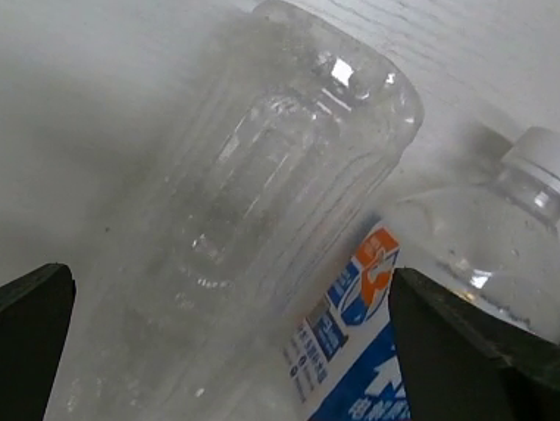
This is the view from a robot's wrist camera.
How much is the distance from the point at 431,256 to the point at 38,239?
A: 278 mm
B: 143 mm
B

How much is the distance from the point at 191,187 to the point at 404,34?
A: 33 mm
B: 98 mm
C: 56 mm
B

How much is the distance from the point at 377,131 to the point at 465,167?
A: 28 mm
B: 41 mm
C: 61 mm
B

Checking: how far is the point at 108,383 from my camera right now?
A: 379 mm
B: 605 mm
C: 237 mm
C

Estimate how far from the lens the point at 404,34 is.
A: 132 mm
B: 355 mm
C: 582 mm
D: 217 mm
D

